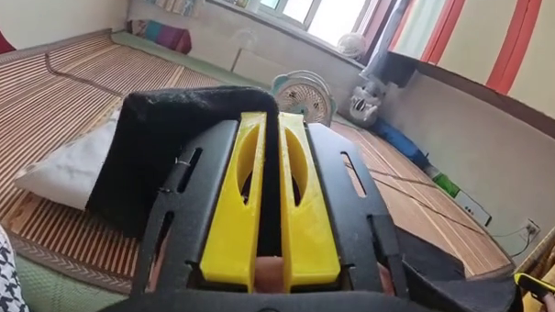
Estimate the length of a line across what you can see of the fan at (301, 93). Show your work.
Real size ≈ 32.0 cm
Edge pixels: (274, 81), (336, 109)
Apparent size = √((336 − 274)² + (109 − 81)²) = 68 px
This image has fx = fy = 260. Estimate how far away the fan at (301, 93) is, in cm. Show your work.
Depth = focal length × real size / apparent size = 260 × 32.0 / 68 = 122.4 cm
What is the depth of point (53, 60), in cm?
87.5
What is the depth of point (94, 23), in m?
1.246
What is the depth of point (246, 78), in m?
2.180
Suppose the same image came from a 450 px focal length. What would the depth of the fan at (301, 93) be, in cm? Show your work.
Depth = focal length × real size / apparent size = 450 × 32.0 / 68 = 211.8 cm
